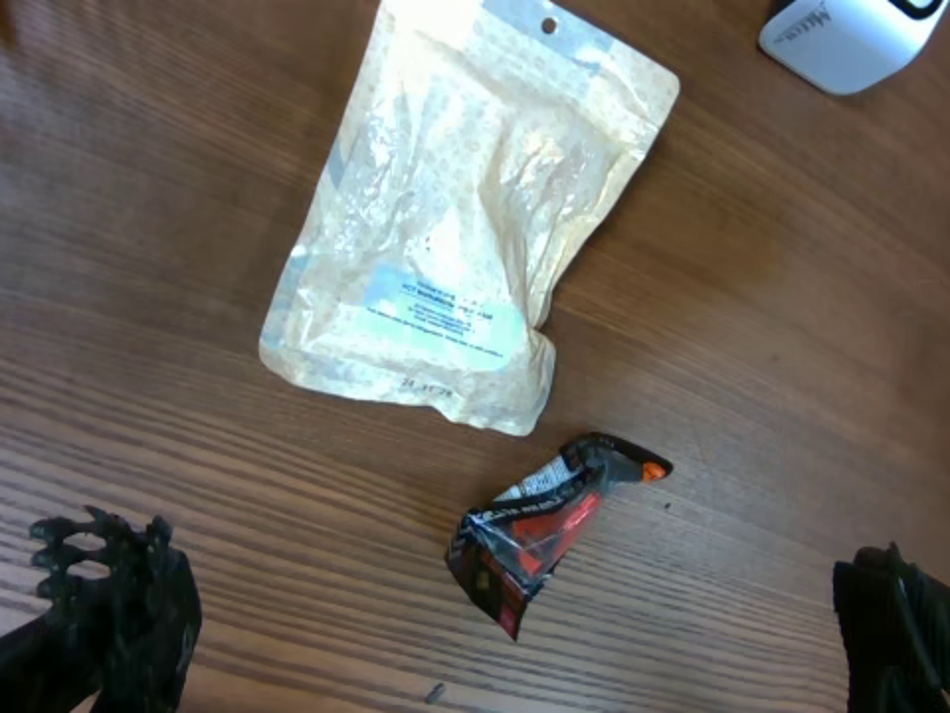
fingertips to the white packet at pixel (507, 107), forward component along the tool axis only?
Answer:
10.9 in ahead.
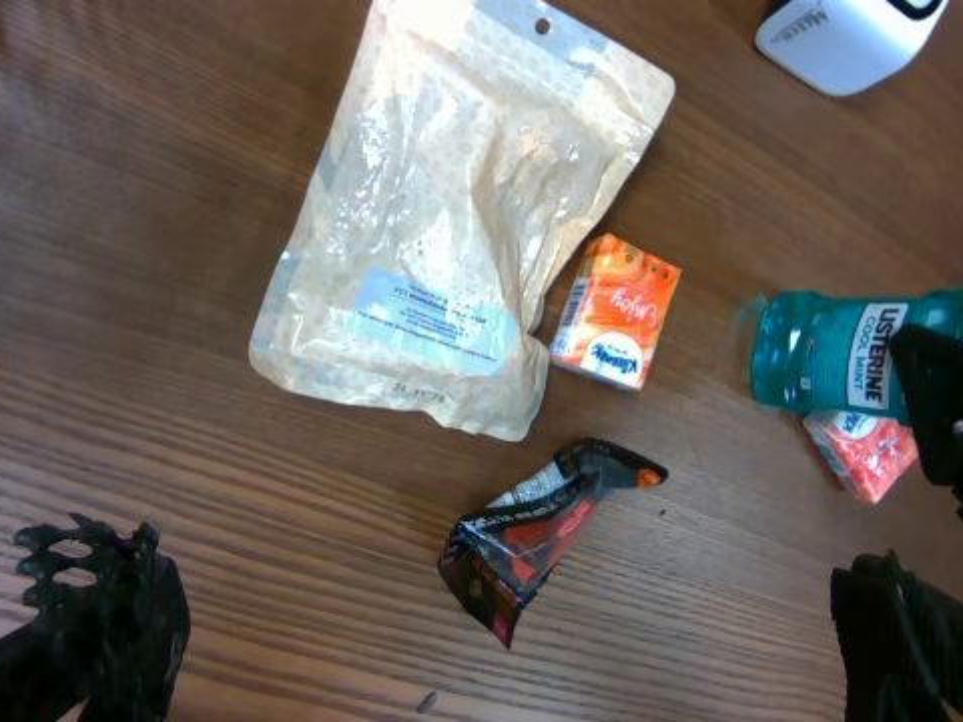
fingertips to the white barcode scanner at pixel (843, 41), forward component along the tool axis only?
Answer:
14.3 in ahead.
